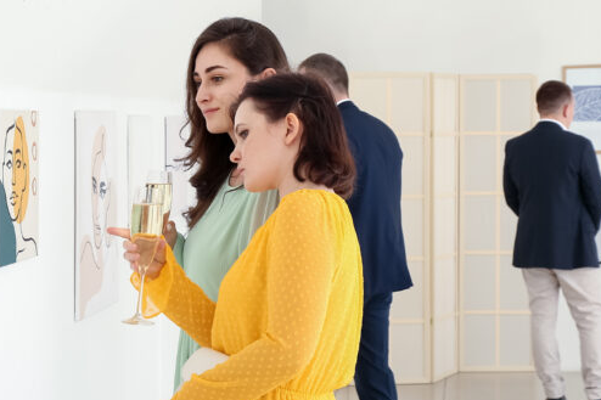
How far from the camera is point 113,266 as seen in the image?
17.3ft

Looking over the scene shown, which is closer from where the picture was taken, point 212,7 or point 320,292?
point 320,292

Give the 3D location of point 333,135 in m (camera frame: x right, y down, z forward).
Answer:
(0.06, -0.12, 2.15)

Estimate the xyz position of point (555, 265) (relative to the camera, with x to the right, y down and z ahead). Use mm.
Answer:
(1381, 356, 6465)

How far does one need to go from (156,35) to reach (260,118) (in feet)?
11.4

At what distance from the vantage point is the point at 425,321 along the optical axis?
7.30 meters

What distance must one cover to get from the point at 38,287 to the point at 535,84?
428cm

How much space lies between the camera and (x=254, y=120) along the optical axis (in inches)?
84.4

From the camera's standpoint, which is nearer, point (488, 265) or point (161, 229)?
point (161, 229)

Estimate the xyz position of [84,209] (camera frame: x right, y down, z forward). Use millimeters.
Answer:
(-864, 39, 4778)

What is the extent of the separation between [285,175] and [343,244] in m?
0.16

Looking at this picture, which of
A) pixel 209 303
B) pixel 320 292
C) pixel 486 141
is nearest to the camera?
pixel 320 292

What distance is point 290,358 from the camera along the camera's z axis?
202cm

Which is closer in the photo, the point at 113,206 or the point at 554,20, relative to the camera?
the point at 113,206

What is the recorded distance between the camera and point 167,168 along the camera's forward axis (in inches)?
238

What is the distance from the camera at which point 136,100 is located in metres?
5.54

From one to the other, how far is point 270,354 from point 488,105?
578 cm

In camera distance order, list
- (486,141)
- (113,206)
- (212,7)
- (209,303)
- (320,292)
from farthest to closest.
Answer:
(486,141)
(212,7)
(113,206)
(209,303)
(320,292)

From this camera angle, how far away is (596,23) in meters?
7.61

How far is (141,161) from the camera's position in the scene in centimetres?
566

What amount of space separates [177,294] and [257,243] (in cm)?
31

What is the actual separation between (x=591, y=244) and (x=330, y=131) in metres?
4.59

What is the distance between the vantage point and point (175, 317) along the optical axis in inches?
93.6
